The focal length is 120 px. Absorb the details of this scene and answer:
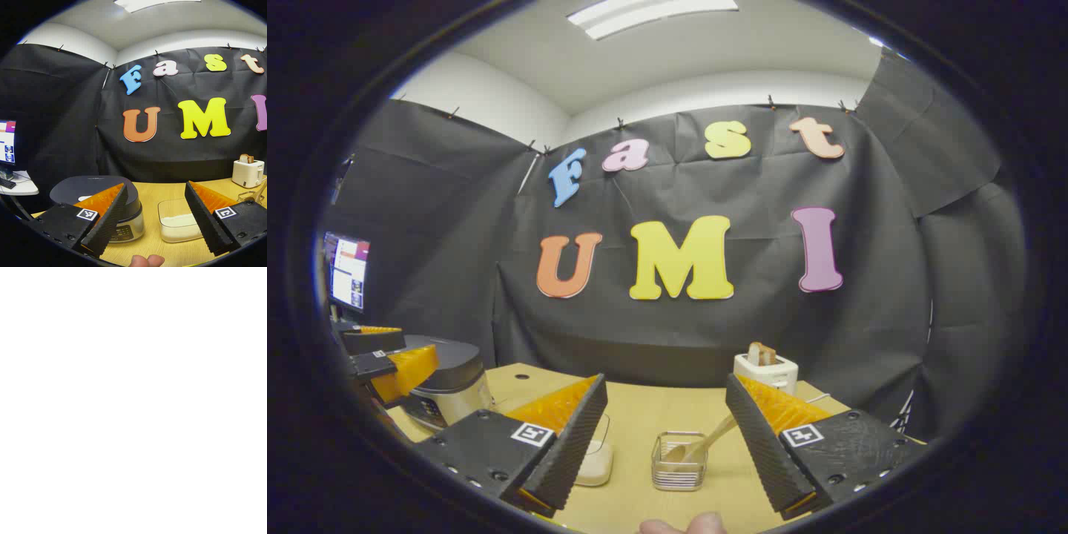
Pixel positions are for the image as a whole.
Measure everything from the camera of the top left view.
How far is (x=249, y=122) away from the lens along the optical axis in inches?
17.68

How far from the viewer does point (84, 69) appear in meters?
0.948

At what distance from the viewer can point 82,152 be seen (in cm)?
93.2

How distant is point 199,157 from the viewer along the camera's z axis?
62.1cm

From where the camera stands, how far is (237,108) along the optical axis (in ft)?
1.627

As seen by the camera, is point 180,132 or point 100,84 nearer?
point 180,132

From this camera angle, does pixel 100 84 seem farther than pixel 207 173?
Yes

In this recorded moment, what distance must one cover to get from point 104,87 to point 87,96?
24.0 cm

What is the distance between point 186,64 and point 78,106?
3.235ft

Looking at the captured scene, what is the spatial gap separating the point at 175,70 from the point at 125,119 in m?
0.609

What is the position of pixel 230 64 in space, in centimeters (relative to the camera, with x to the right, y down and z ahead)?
(67.9, -60.5, 50.5)

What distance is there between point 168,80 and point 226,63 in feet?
1.680

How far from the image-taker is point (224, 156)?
1.775 ft

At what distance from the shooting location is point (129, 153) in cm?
83.8

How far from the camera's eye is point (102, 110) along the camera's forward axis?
1.079m

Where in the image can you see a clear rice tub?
(177, 222)

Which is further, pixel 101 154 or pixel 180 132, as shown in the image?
pixel 101 154

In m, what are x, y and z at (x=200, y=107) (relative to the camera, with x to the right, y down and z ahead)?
(0.415, -0.189, 0.634)

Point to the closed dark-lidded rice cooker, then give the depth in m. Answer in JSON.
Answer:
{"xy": [133, 209], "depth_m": 0.169}

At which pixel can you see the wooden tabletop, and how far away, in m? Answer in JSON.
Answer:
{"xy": [152, 193], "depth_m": 0.578}
